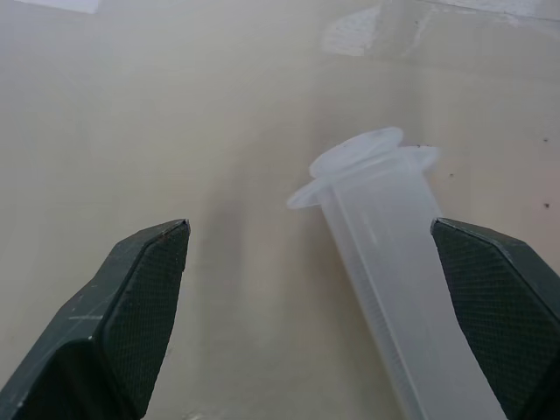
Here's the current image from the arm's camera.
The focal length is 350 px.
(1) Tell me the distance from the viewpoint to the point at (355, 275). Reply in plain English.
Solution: Approximately 12.2 cm.
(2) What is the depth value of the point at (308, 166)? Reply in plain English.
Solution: I'd say 13.8 cm.
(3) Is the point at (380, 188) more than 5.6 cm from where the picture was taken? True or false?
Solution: True
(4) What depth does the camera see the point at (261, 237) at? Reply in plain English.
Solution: Roughly 12.9 cm.
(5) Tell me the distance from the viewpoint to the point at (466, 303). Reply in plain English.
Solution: Maybe 8.0 cm.
